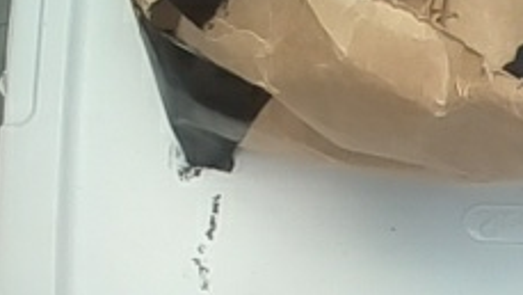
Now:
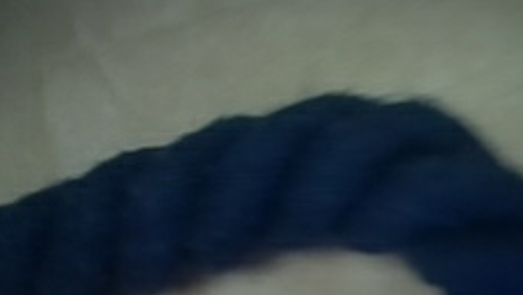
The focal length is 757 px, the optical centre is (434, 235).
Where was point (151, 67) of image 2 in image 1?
out of view
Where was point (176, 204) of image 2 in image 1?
out of view
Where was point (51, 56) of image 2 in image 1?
out of view
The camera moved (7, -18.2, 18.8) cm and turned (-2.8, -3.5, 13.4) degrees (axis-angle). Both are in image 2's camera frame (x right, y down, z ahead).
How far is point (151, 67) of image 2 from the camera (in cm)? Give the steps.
Match in image 1: out of view, so can't triangulate
Depth: about 9.7 cm
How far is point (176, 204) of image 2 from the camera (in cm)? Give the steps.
Match in image 1: out of view, so can't triangulate
Depth: about 8.9 cm
